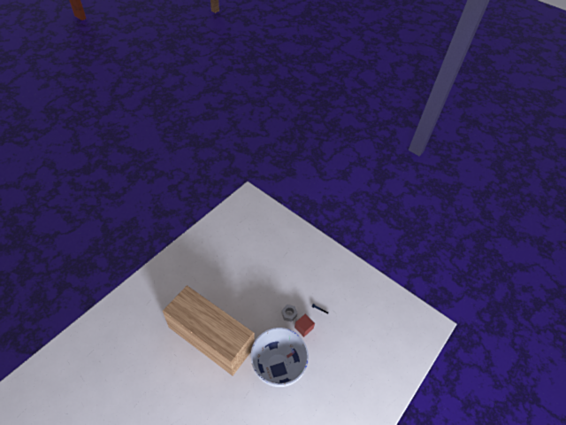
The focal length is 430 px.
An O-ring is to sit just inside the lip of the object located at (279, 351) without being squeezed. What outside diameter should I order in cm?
11.2
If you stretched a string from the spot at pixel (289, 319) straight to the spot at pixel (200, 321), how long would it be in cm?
20.8
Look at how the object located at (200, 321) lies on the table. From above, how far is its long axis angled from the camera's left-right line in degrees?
35
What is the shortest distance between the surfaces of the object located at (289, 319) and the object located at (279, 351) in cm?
5.2
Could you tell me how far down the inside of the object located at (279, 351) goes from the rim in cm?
6.0
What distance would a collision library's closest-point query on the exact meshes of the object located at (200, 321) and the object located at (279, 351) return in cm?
0.6
